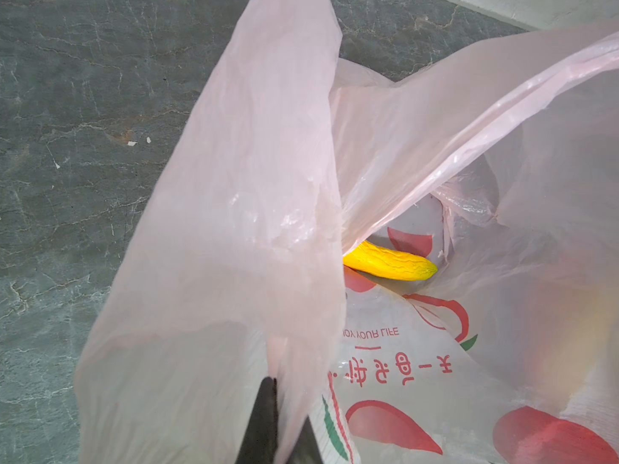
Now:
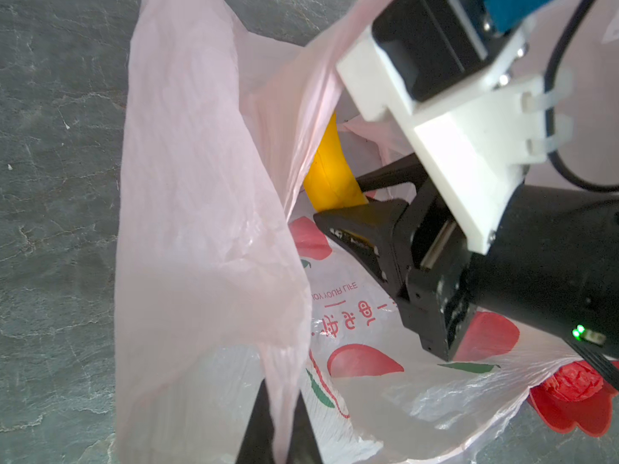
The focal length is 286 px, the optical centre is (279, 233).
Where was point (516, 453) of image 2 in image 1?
out of view
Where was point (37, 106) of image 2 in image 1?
[24, 145]
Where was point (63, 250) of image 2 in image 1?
[57, 306]
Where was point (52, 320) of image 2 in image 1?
[47, 382]
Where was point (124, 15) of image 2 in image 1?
[116, 26]
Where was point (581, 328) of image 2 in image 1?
moved
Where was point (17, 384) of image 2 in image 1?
[14, 450]
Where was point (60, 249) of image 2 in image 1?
[53, 305]
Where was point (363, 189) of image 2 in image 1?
moved
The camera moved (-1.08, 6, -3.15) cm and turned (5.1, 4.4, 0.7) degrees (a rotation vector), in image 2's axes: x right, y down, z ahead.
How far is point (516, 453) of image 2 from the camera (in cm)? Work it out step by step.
In image 1: out of view, so can't triangulate
Estimated depth ≈ 34.4 cm
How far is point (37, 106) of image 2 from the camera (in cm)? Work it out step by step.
In image 1: (24, 145)
Lens distortion: small, but non-square pixels can throw off triangulation
Estimated depth ≈ 24.9 cm
